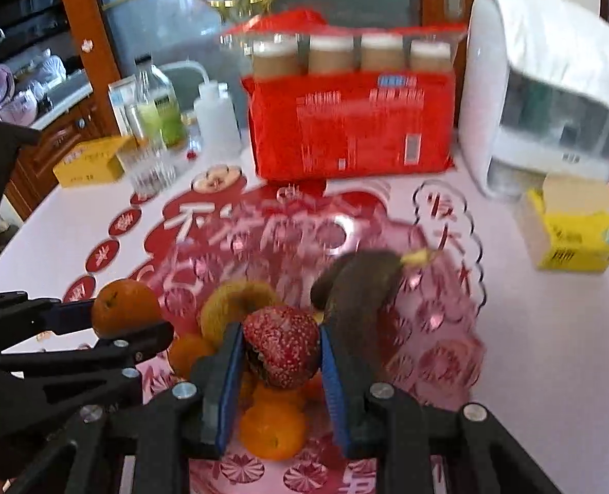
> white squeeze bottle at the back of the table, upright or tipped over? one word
Upright
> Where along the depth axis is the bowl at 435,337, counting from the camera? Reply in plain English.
The depth is 223 mm.
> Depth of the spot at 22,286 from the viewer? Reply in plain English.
Somewhere near 339 mm.
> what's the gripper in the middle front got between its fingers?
It's holding a red, speckled, strawberry-like fruit.
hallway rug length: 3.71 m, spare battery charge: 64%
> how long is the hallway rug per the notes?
The hallway rug is 3.71 m long.
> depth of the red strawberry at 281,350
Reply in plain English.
108 mm from the camera.
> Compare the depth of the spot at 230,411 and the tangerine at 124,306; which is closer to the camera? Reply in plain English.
That would be the spot at 230,411.
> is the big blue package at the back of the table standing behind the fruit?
Yes, but it's red, not blue.
